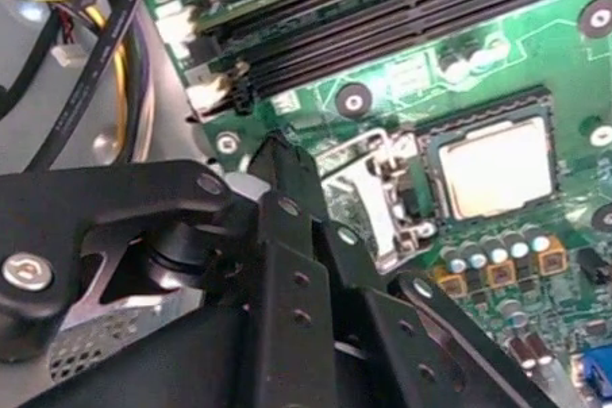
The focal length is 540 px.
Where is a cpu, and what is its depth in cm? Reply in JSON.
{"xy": [497, 170], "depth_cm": 17.9}
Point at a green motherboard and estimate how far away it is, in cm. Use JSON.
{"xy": [570, 61], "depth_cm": 16.6}
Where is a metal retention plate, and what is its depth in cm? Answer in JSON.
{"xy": [374, 206], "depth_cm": 19.1}
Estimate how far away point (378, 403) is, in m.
0.082
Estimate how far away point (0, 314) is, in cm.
6.7
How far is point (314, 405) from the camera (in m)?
0.068
